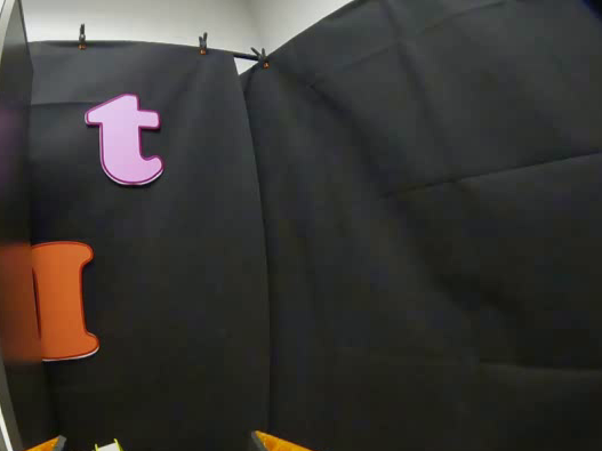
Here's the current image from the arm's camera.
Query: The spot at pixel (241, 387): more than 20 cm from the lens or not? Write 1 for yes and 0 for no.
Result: 1
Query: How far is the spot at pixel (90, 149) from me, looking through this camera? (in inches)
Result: The spot at pixel (90, 149) sits about 13.1 in away.
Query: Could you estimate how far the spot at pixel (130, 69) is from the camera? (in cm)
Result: Roughly 38.1 cm.
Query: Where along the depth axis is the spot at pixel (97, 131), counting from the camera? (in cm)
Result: Maybe 33.9 cm.
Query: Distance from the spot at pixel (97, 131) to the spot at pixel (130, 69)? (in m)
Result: The distance is about 0.115 m.
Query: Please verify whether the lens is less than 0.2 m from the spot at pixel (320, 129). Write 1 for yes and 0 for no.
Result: 0
